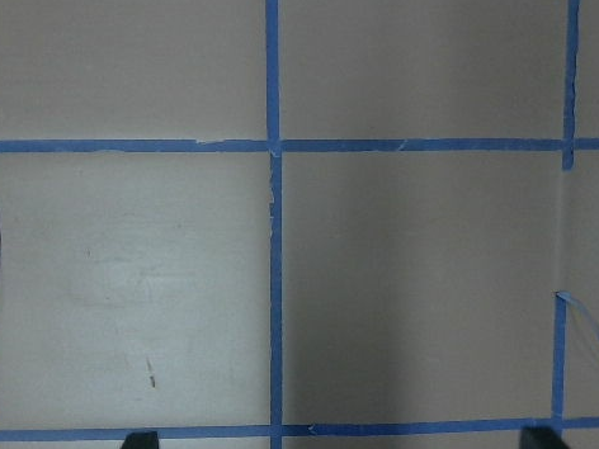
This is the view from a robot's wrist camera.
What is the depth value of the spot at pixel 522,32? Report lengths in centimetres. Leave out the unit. 46.9
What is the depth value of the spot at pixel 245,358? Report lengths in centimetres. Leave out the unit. 49.8
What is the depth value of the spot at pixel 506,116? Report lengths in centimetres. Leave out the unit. 47.8
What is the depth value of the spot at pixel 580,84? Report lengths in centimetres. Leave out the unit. 47.7
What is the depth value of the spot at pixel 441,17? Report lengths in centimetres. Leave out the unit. 46.4
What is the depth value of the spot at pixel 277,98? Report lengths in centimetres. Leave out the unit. 46.7
